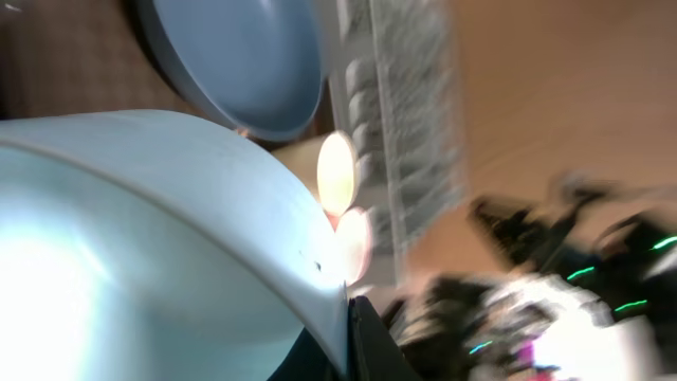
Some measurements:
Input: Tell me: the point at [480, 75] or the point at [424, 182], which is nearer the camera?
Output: point at [424, 182]
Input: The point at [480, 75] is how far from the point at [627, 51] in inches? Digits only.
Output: 12.3
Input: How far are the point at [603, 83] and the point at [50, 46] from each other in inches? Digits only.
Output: 39.7
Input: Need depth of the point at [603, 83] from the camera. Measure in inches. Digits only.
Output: 31.6
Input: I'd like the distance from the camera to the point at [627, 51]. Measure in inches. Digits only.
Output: 30.5
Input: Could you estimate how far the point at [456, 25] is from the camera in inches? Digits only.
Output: 36.5
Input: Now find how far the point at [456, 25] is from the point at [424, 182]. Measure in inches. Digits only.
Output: 18.9
